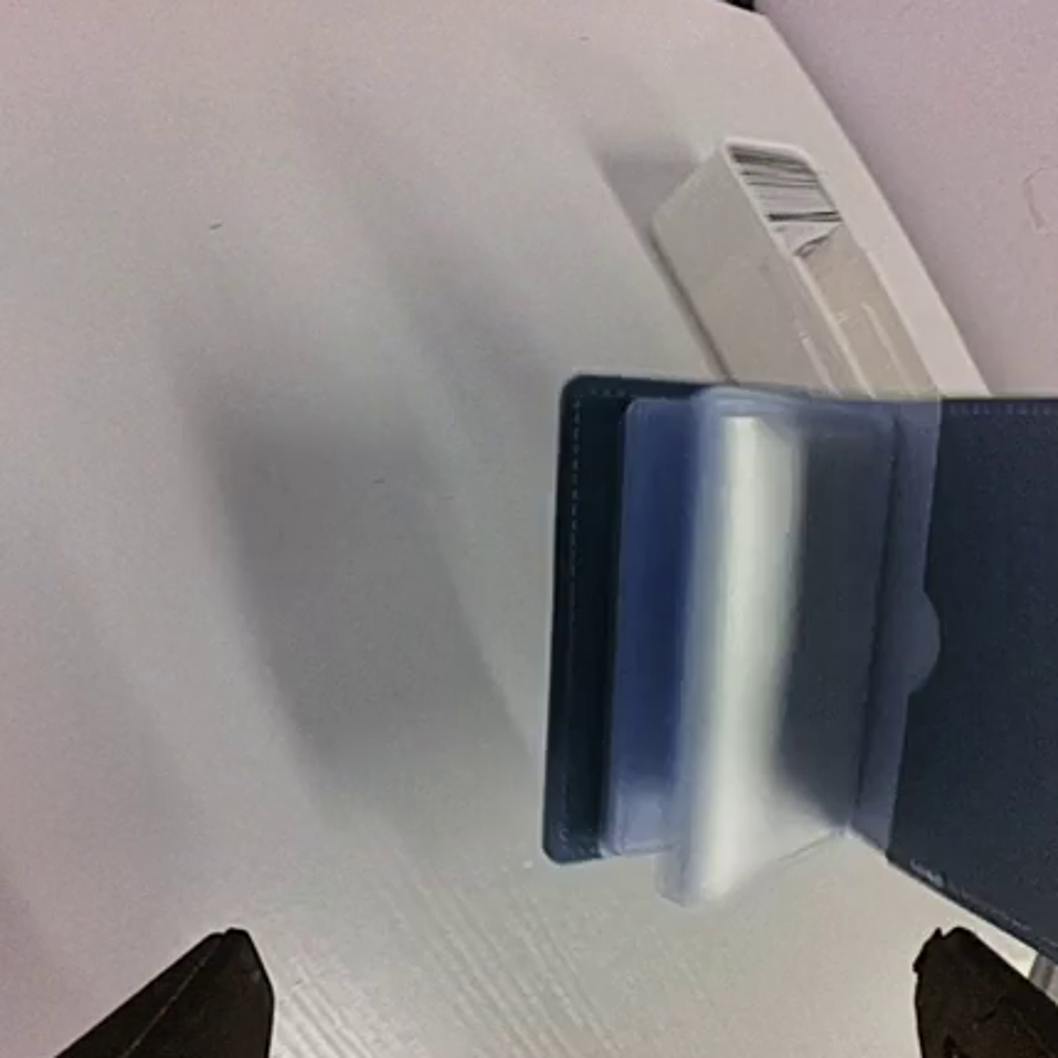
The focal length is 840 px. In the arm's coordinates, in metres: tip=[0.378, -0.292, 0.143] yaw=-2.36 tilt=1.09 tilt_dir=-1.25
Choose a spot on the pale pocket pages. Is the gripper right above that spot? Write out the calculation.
Pale pocket pages: pixel (748, 647)
Where the gripper would land: (247, 956)
Gap right in the picture ≈ 0.034 m
Gap up in the picture ≈ 0.054 m
Picture right, in the arm's axes = (cos(yaw), sin(yaw)) = (cos(-2.36), sin(-2.36)) = (-0.710, -0.704)
Picture up, in the arm's axes = (-sin(yaw), cos(yaw)) = (0.704, -0.710)
Move = gap right × picture right + gap up × picture up = 0.034 × (-0.710, -0.704) + 0.054 × (0.704, -0.710) = (0.014, -0.062) m
Target = tip + move = (0.378, -0.292) + (0.014, -0.062) = (0.392, -0.354) m
Length of the move = √(0.014² + (-0.062)²) = 0.064 m
Lined up (within 0.02 m)? 0.064 ≥ 0.02, so no
